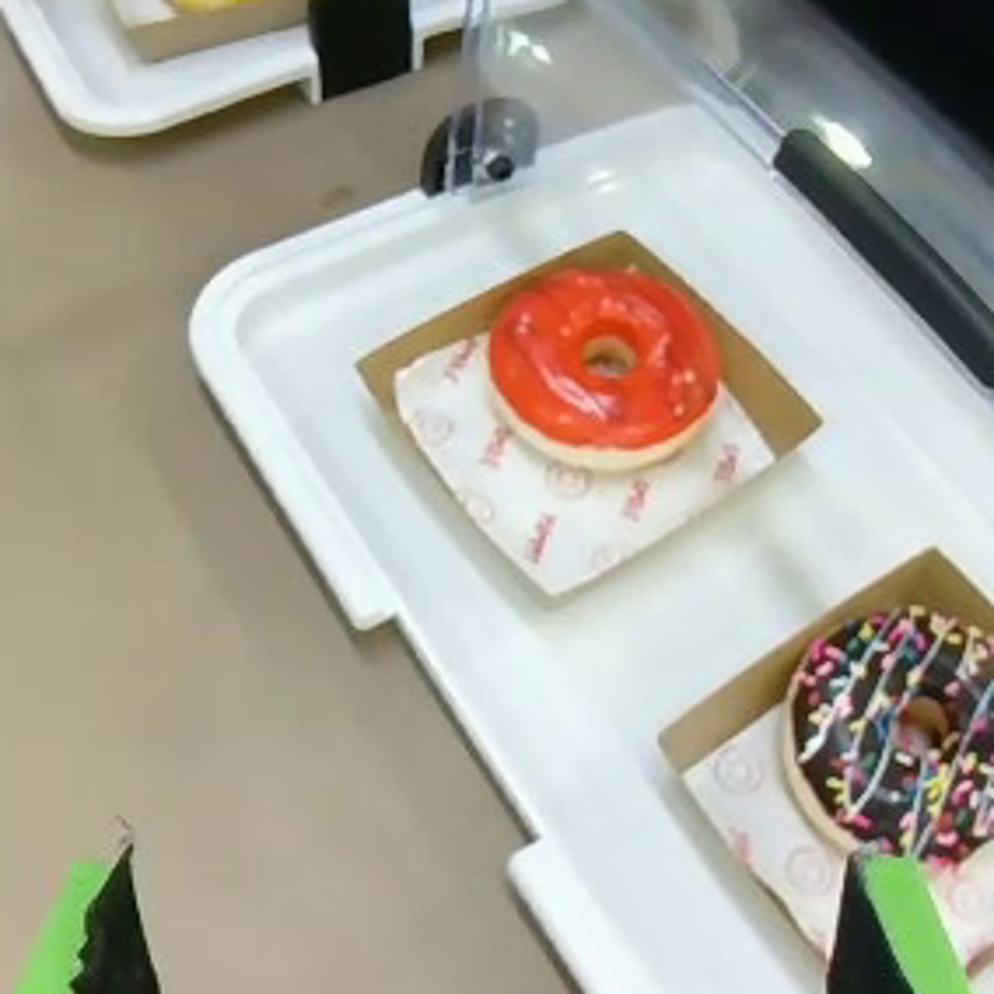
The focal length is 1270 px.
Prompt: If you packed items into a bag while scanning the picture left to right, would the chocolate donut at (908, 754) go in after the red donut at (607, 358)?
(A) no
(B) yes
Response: (B)

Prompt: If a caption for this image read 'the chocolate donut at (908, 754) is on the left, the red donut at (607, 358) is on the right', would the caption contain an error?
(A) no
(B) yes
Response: (B)

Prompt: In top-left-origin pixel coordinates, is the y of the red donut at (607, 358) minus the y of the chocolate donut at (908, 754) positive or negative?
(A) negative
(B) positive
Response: (A)

